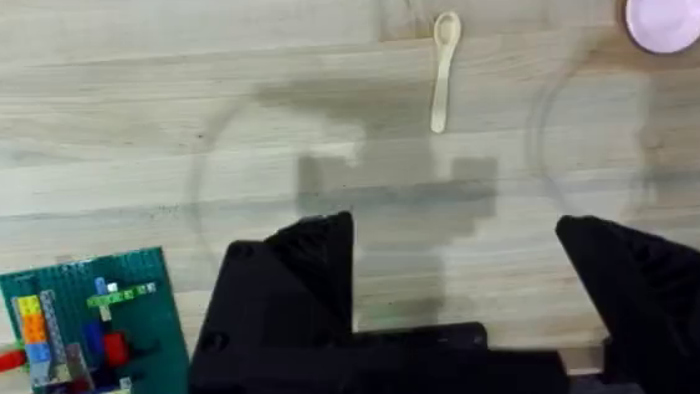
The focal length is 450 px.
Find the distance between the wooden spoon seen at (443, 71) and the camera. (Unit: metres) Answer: I'd say 0.426 metres.
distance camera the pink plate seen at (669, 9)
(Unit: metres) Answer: The pink plate seen at (669, 9) sits about 0.417 metres away.
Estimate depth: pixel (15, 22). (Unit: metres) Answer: Close to 0.413 metres.
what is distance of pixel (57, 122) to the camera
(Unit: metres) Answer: Maybe 0.427 metres.
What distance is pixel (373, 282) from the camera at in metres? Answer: The depth is 0.461 metres.
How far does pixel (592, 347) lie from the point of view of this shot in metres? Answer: 0.478 metres, roughly.
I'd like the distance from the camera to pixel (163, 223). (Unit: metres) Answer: The depth is 0.445 metres.
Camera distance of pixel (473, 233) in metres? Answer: The depth is 0.454 metres.
